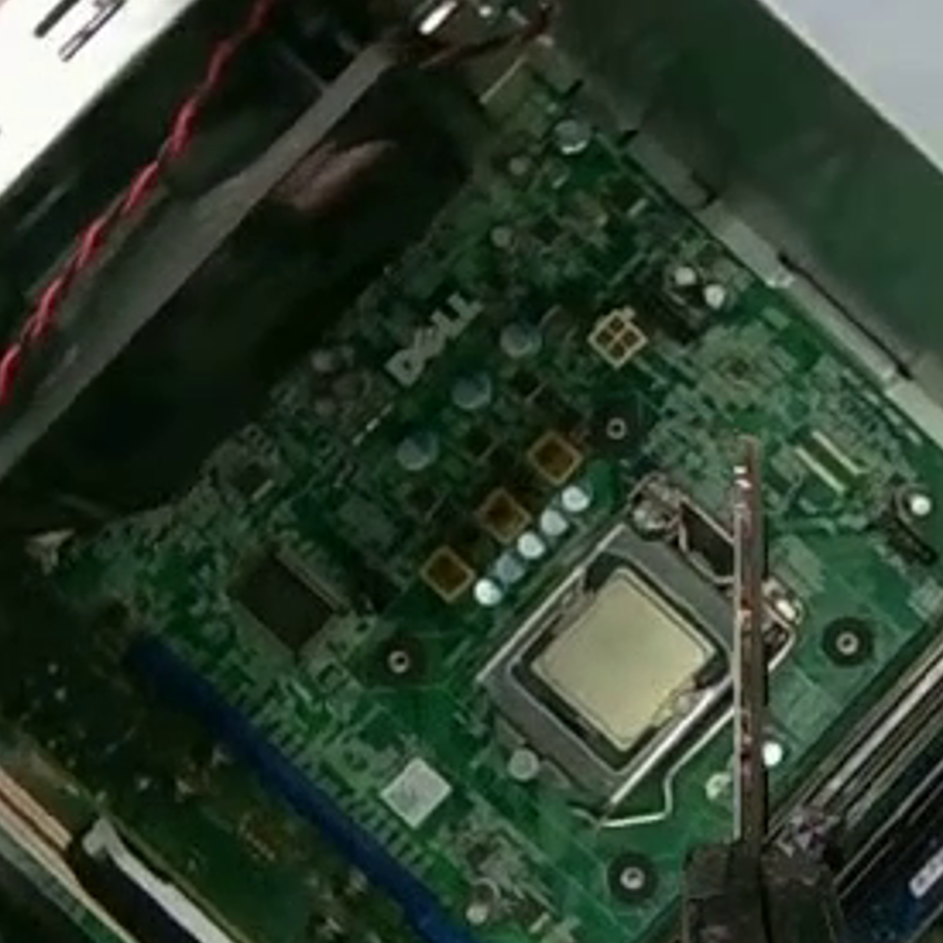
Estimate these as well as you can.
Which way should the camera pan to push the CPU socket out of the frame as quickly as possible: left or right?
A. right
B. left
B.

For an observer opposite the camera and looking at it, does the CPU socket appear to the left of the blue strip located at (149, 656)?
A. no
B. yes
B.

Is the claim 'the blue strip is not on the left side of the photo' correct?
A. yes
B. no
B.

